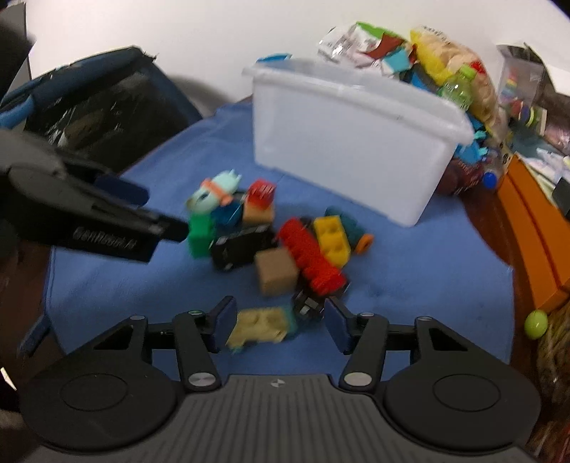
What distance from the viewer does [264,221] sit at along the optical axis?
25.5 centimetres

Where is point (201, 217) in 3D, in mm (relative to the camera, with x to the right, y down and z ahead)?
(-77, -21, 244)

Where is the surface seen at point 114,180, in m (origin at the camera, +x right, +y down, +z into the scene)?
(-0.126, -0.044, 0.168)

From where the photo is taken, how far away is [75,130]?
0.507 meters

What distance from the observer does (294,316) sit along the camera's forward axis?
0.213m

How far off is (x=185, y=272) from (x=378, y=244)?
0.663ft

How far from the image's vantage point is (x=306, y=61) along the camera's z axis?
0.363 meters

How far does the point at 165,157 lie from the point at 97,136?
38.1cm

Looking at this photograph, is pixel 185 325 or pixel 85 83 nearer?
pixel 185 325

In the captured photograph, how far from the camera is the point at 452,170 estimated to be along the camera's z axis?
1.096ft

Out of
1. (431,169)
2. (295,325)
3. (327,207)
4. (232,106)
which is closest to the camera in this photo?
(295,325)

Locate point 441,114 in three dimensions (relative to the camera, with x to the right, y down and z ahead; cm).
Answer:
(23.6, -18.4, 31.0)

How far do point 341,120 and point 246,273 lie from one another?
18.5 centimetres

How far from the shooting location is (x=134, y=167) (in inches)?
13.54

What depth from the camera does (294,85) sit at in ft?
0.815

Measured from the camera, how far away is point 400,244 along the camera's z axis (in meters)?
0.282

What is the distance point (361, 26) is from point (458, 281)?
21.89 inches

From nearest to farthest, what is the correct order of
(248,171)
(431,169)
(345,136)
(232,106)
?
(431,169)
(345,136)
(248,171)
(232,106)

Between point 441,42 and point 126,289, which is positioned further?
point 441,42

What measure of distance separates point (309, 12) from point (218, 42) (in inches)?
13.42

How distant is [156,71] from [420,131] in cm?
73.3

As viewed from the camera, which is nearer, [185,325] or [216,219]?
[185,325]

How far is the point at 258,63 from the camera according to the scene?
0.937 ft
